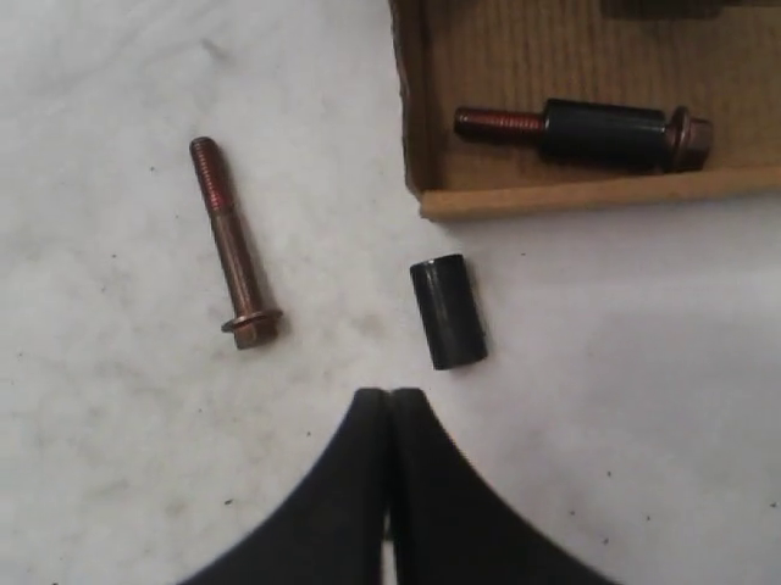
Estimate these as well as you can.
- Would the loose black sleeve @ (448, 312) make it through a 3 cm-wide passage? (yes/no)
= Yes.
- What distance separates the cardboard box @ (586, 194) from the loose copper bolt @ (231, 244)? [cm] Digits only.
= 11.3
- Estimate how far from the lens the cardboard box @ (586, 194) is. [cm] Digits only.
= 15.4
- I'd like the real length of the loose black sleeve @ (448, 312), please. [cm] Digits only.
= 3.4
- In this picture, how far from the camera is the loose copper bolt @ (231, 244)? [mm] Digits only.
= 198
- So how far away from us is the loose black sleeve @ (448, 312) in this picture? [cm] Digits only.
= 18.3
